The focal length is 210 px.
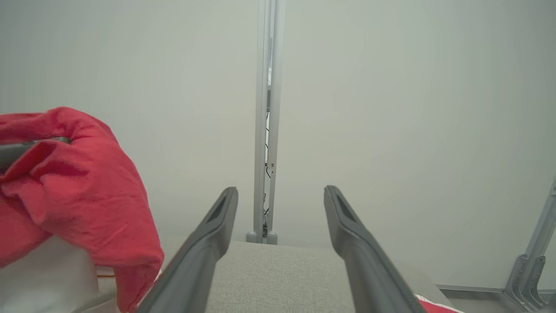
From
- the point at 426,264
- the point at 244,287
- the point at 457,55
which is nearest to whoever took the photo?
the point at 244,287

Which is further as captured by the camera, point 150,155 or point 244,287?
point 150,155

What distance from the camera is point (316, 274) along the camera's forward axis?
38.5 cm

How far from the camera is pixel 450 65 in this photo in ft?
1.995

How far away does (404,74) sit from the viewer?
629 millimetres

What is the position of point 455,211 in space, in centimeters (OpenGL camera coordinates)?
(58.2, -12.6, -68.8)

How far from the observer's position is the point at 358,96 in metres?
0.658

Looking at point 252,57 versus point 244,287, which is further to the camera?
point 252,57

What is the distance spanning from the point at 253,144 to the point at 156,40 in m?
0.440

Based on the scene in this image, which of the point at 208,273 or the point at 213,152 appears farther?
the point at 213,152

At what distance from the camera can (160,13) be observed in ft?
2.084

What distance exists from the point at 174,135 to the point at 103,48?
0.347m

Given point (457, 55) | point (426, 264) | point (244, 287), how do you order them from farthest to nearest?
point (426, 264), point (457, 55), point (244, 287)

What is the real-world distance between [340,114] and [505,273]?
82.2cm

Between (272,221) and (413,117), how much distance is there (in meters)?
0.565

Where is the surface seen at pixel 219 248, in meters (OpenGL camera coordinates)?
(-0.024, -0.030, -0.086)

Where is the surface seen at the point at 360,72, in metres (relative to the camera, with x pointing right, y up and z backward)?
(0.249, 0.306, -0.644)

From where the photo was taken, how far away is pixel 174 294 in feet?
0.198

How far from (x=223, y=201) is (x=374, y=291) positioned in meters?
0.069

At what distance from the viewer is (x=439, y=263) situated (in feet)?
2.417

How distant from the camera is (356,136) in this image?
68.0 centimetres

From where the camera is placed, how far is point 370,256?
0.071 metres

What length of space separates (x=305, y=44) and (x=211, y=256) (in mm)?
716
